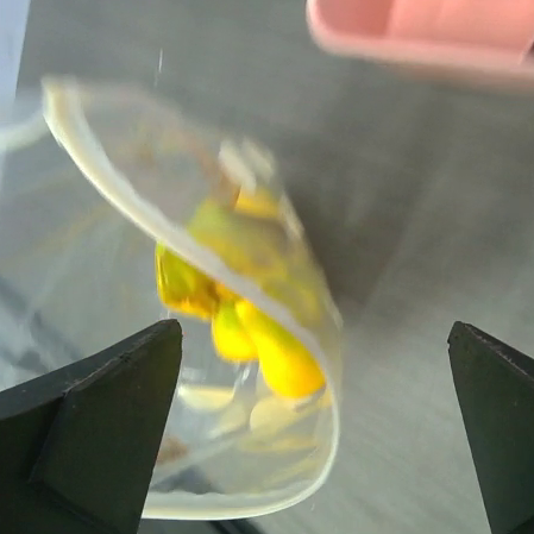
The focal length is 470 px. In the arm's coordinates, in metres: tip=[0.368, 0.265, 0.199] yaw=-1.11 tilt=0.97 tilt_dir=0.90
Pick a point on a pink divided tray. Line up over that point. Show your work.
Pink divided tray: pixel (471, 36)
Spot straight below the gripper: (460, 296)
Error right in the picture ≈ 0.008 m
Error up in the picture ≈ 0.159 m
Picture right, in the arm's axes = (cos(yaw), sin(yaw)) = (cos(-1.11), sin(-1.11)) = (0.445, -0.896)
Picture up, in the arm's axes = (-sin(yaw), cos(yaw)) = (0.896, 0.445)
Move = error right · picture right + error up · picture up = 0.008 · (0.445, -0.896) + 0.159 · (0.896, 0.445) = (0.146, 0.064) m
Goal = tip + move = (0.368, 0.265) + (0.146, 0.064) = (0.514, 0.329) m
Length of the move = √(0.146² + 0.064²) = 0.159 m
Already lined up (within 0.02 m)? 0.159 ≥ 0.02, so no
